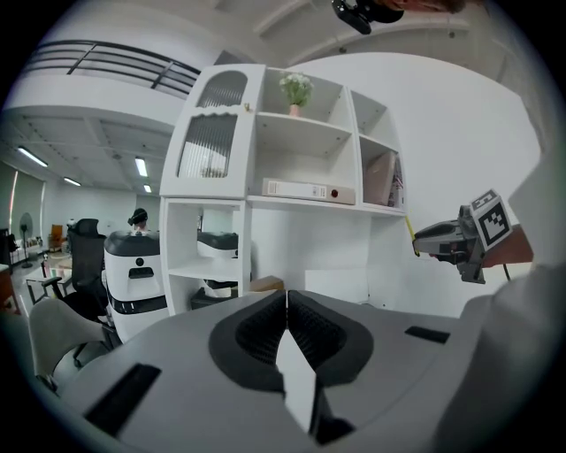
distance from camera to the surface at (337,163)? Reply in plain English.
From the lens, the surface at (337,163) is about 583mm away.
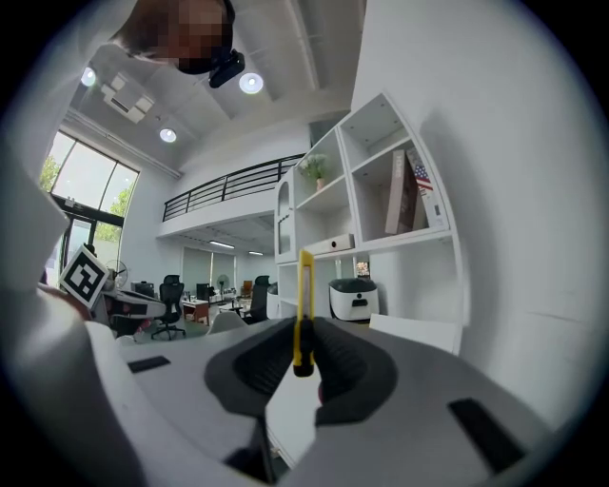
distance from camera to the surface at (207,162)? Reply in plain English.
From the lens, the surface at (207,162) is about 3541mm away.
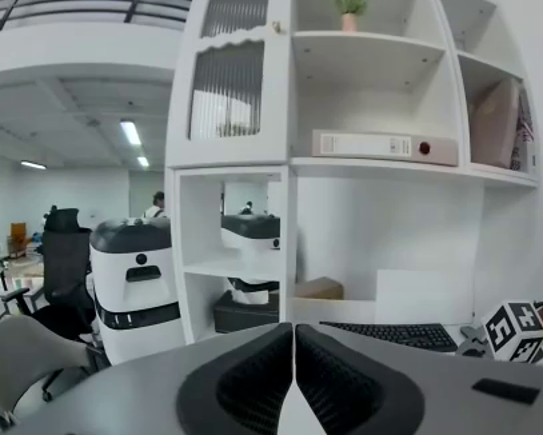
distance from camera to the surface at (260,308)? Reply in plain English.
From the lens, the surface at (260,308) is about 561mm away.
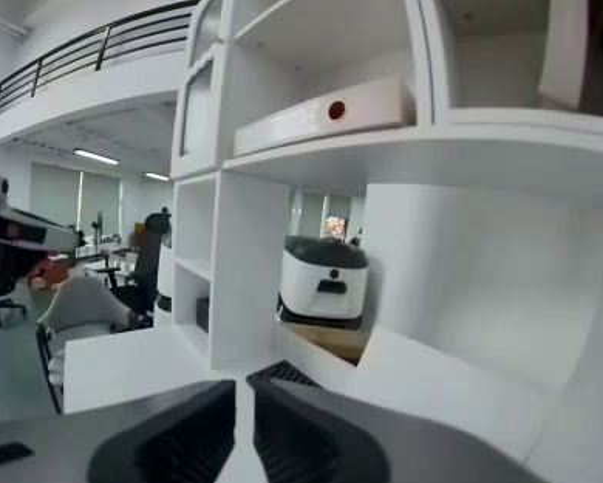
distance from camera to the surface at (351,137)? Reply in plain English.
From the lens, the surface at (351,137) is about 281mm away.
